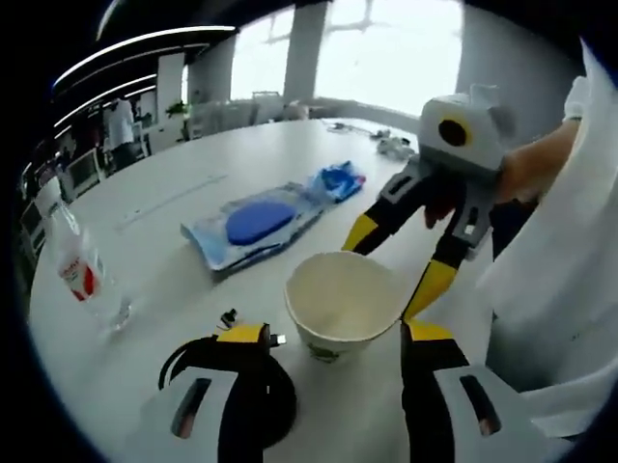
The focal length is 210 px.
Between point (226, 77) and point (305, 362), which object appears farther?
point (226, 77)

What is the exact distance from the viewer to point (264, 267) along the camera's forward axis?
0.231 meters

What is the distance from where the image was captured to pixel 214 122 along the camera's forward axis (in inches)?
42.81

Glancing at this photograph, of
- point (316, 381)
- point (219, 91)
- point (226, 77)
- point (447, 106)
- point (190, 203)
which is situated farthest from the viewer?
point (219, 91)

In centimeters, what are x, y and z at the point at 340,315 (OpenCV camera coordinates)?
(0.8, 5.2, 13.1)

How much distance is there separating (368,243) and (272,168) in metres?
0.392

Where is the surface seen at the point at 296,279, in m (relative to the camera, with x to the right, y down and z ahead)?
(-0.020, 0.026, 0.128)

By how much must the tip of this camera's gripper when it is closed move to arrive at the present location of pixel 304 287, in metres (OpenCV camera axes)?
(-0.013, -0.018, 0.006)

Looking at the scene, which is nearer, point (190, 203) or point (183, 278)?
point (183, 278)

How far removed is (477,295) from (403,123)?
7.176ft

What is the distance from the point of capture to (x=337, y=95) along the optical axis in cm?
210.1

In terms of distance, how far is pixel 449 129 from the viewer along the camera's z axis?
0.115 m

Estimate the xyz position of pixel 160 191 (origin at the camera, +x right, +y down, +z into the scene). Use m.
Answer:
(-0.398, -0.112, 0.353)

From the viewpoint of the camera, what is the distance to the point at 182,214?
0.965 feet

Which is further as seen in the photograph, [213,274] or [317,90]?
[317,90]

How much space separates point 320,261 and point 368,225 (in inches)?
2.10

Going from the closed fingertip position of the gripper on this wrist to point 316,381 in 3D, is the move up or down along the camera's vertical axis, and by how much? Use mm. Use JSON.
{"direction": "down", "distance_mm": 68}

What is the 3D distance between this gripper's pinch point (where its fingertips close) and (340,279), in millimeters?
29

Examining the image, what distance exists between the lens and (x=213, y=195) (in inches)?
13.72

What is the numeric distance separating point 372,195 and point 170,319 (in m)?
0.399

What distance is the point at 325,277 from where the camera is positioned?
0.450ft

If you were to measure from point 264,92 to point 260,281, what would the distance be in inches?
91.86

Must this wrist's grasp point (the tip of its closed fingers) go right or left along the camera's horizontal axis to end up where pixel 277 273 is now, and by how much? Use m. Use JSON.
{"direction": "left", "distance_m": 0.056}

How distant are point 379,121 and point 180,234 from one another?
231.3 cm

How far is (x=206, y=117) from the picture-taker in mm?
1031

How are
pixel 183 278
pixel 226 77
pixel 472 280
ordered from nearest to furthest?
pixel 183 278, pixel 472 280, pixel 226 77

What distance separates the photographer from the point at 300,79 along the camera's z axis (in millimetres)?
2184
